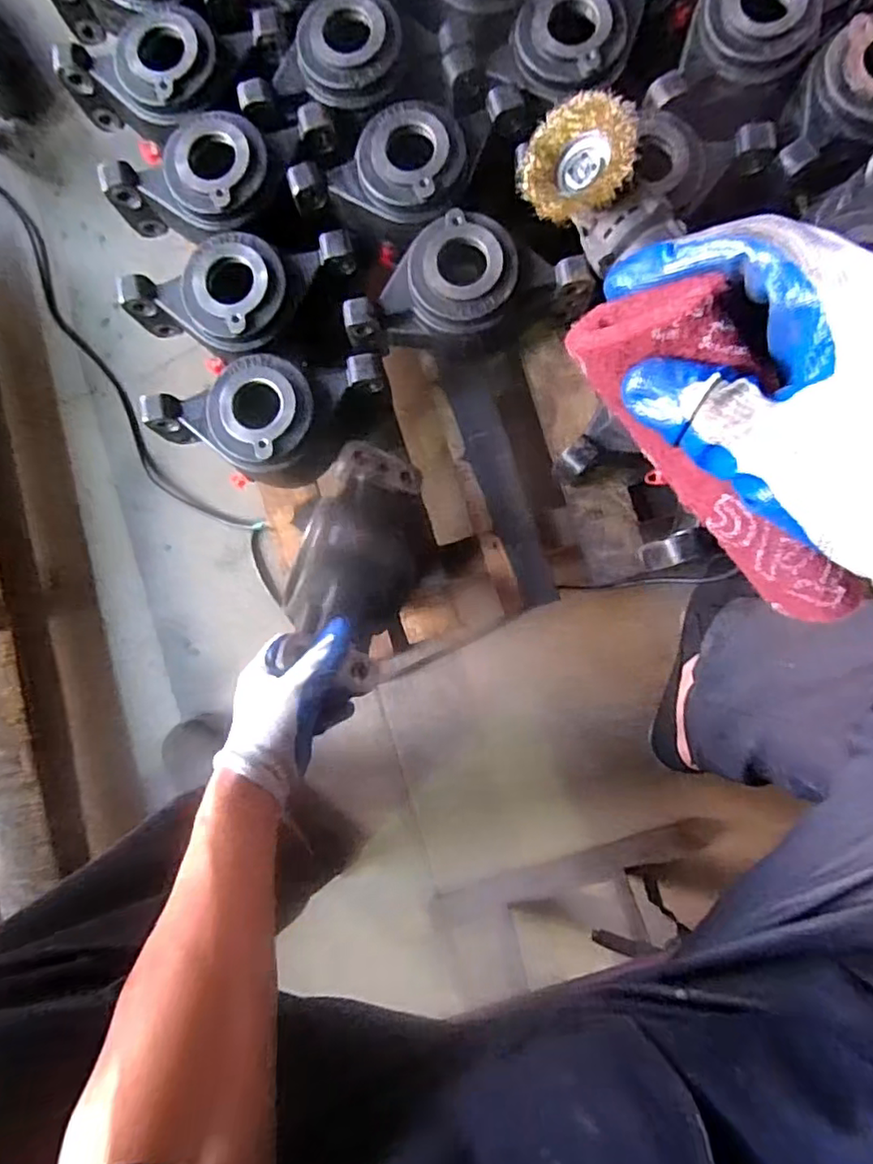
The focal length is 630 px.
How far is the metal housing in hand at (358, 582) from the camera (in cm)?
56.7
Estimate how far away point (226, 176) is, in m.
0.583
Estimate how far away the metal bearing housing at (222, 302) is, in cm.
61.3
